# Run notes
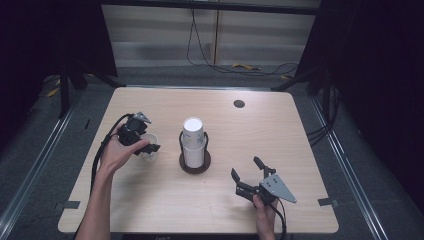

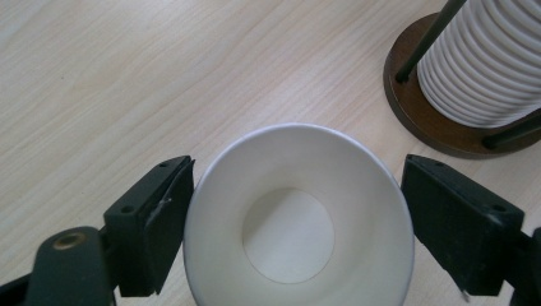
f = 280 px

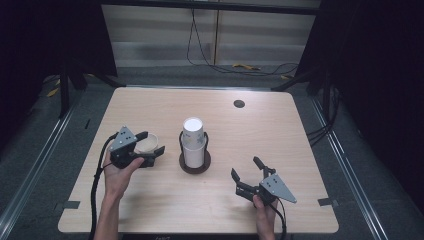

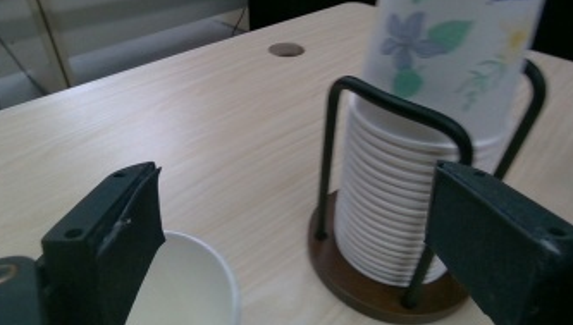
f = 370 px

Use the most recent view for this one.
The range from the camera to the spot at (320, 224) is 23.7 cm.
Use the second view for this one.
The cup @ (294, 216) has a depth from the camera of 16.2 cm.
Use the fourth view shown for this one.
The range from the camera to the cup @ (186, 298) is 17.6 cm.
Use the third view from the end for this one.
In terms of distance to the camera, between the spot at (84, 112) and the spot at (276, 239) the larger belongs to the spot at (84, 112).
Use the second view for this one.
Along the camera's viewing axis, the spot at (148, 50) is 20.0 cm out.
